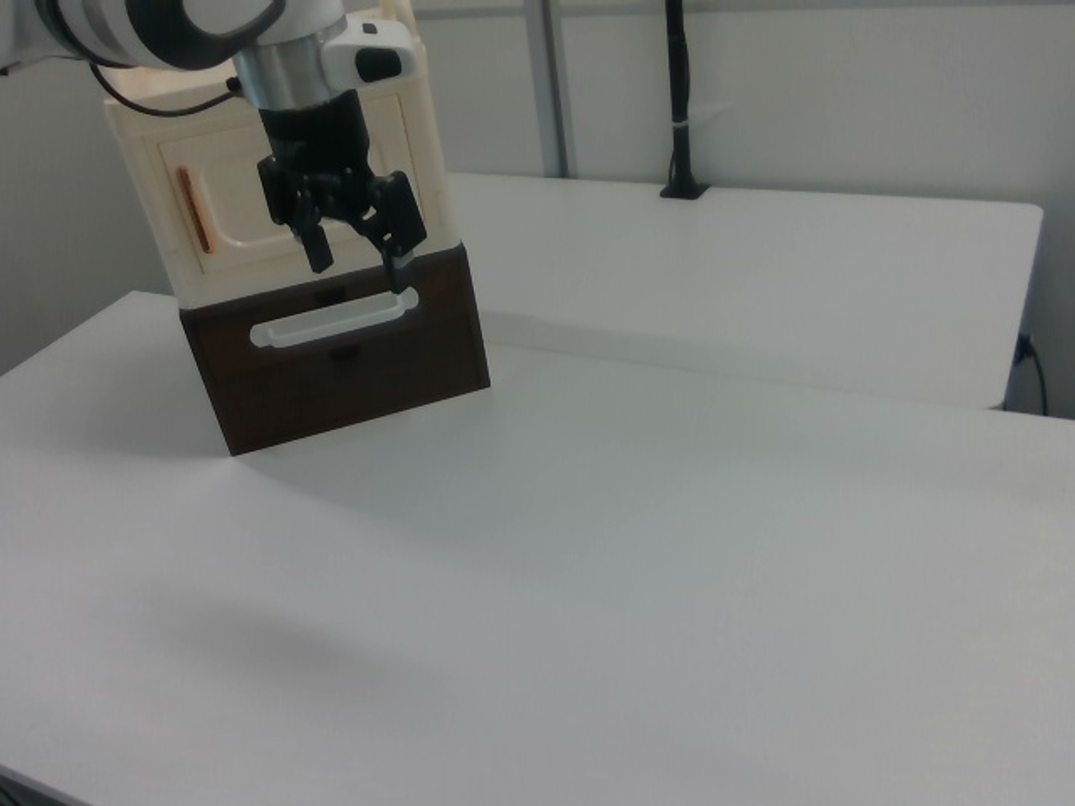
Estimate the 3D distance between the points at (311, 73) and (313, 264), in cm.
20.1
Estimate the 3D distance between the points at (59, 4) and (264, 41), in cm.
12.9
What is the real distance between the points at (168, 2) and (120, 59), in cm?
7.3
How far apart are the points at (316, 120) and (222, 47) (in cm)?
11.1
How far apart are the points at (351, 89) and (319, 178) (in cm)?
7.4
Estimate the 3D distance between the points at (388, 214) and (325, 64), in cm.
11.9
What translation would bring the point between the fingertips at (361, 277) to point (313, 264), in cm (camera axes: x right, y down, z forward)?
-4.4, -1.3, 1.0
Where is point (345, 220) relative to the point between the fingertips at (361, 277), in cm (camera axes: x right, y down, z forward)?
-0.5, -4.0, -5.2
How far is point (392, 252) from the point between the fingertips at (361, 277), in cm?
7.1
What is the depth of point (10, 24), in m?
0.656
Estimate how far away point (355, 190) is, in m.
0.794
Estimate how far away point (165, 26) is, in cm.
62.0
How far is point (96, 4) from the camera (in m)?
0.626
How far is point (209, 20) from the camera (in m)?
0.631
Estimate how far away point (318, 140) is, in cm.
76.0
